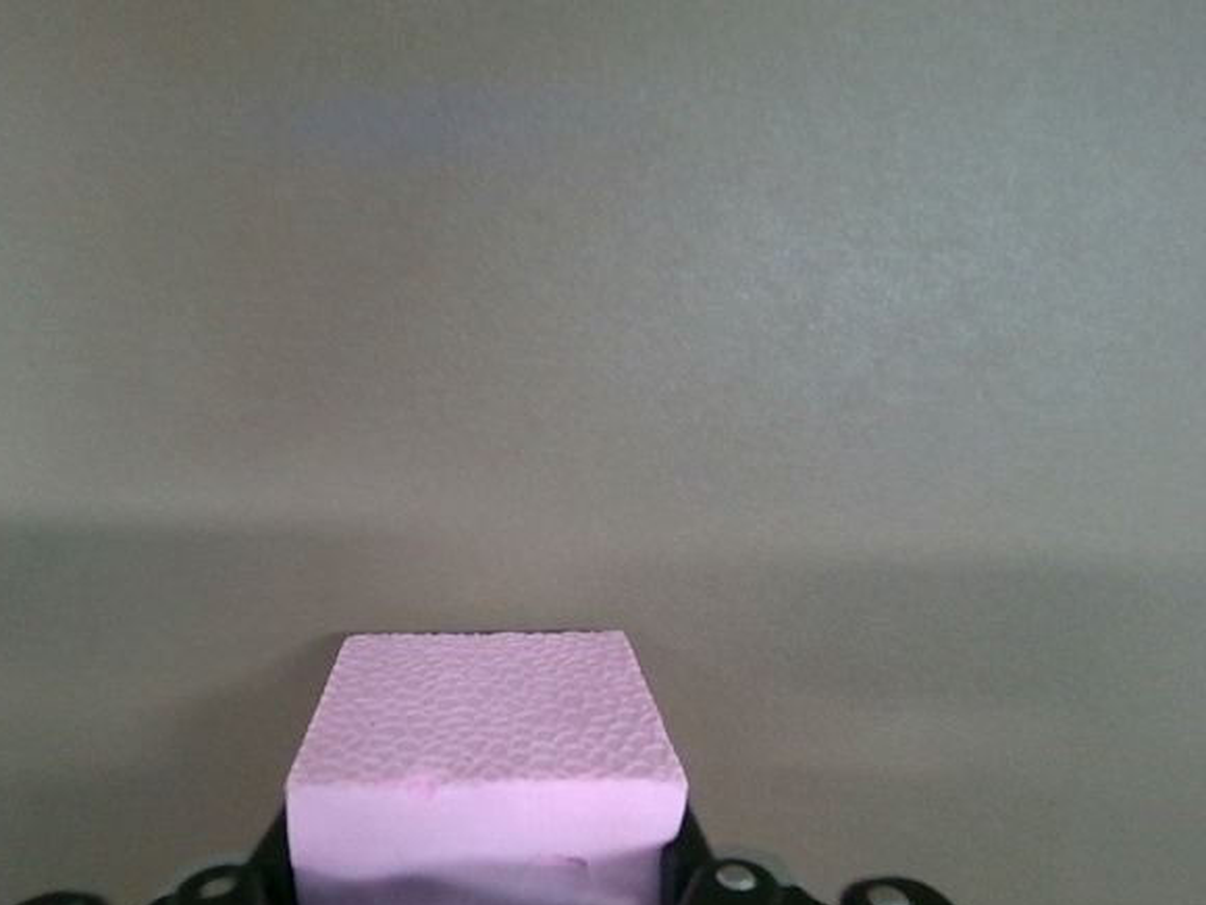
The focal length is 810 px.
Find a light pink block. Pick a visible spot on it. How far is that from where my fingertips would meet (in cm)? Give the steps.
Where the fingertips would meet: pixel (492, 795), depth ≈ 16.4 cm
Light pink block: pixel (487, 789), depth ≈ 11.9 cm
Forward = object depth - fingertip depth = 11.9 - 16.4 = -4.5 cm
Right of the fingertips ≈ 0.2 cm
Down from the fingertips ≈ -1.7 cm
Distance = √(forward² + right² + down²) = √((-4.5)² + 0.2² + (-1.7)²) = 4.8 cm
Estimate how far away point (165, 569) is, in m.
0.176
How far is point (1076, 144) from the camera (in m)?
0.177
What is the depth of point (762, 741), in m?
0.187
